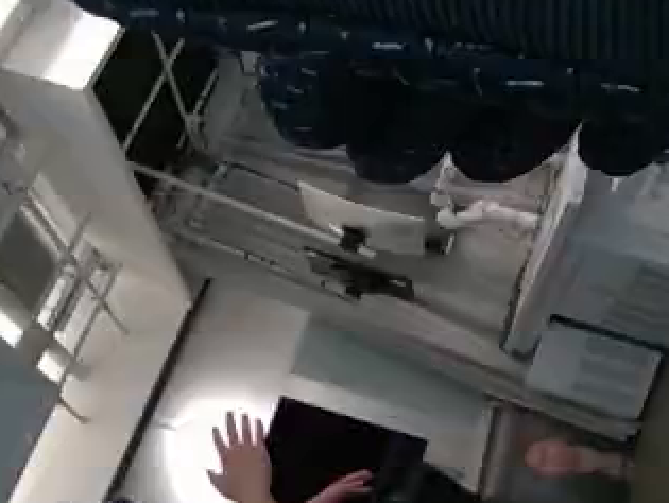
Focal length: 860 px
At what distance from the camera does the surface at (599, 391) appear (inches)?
Roughly 152.3 inches.
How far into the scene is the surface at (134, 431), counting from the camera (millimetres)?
About 4251 millimetres.
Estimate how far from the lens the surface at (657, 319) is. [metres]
3.496 metres, roughly.
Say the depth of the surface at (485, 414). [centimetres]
It's roughly 410.8 centimetres from the lens.
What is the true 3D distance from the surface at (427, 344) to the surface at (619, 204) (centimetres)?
It comes to 124.0 centimetres.
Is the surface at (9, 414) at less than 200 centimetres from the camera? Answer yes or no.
no
